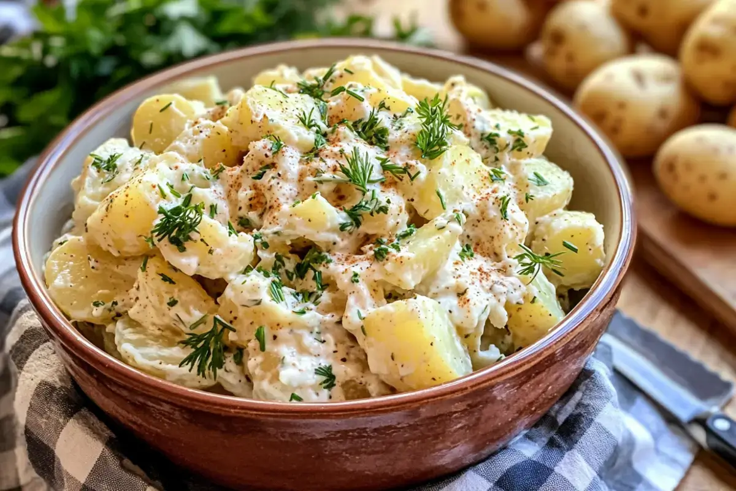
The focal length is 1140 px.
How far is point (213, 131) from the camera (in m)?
0.418
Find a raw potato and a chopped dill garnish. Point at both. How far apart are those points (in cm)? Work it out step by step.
Raw potato: pixel (638, 102), depth ≈ 60.5 cm
Chopped dill garnish: pixel (206, 348), depth ≈ 37.8 cm
Gap across the image ≈ 22.6 cm
Depth gap = 60.5 − 37.8 = 22.7 cm
Distance = √(gap across the image² + depth gap²) = √(22.6² + 22.7²) = 32.0 cm
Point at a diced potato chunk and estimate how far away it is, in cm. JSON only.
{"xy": [414, 344], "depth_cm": 36.4}
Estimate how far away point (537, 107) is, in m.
0.480
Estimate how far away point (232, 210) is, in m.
0.403
